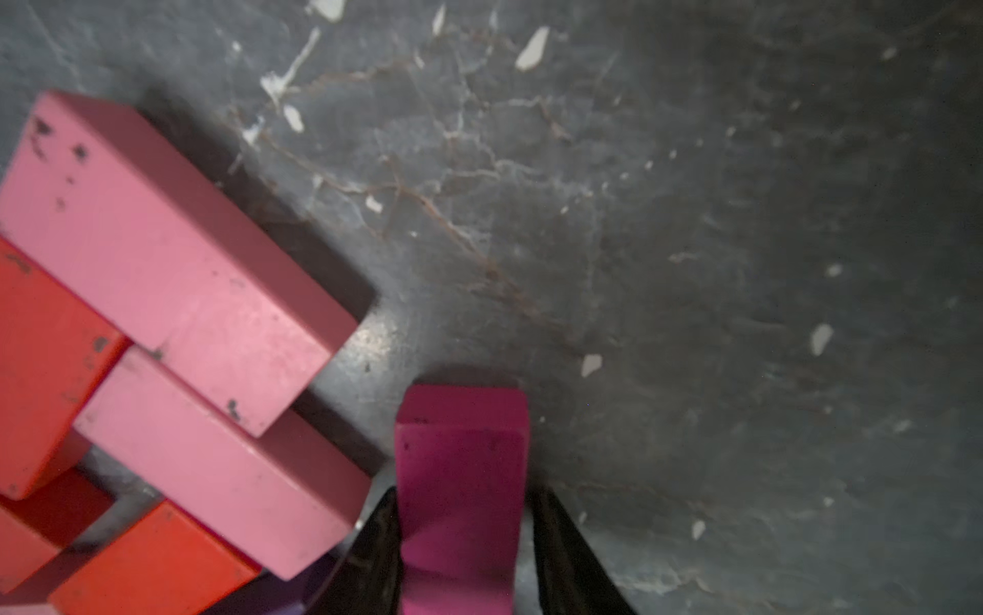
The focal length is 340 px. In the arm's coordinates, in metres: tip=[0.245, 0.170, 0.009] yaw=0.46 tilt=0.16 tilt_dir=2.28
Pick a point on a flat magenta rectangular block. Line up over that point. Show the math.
Flat magenta rectangular block: pixel (462, 458)
Going straight down, the gripper lands at: (475, 505)
Error right in the image ~ -0.003 m
Error up in the image ~ 0.025 m
Image right, in the arm's axes = (cos(yaw), sin(yaw)) = (cos(0.46), sin(0.46)) = (0.896, 0.444)
Image up, in the arm's axes = (-sin(yaw), cos(yaw)) = (-0.444, 0.896)
Move = error right * image right + error up * image up = -0.003 * (0.896, 0.444) + 0.025 * (-0.444, 0.896) = (-0.014, 0.021) m
New position = tip + move = (0.245, 0.170) + (-0.014, 0.021) = (0.231, 0.191) m
Length of the move = sqrt((-0.014)**2 + 0.021**2) = 0.025 m
Lined up before moving (within 0.02 m)? 0.025 >= 0.02, so no
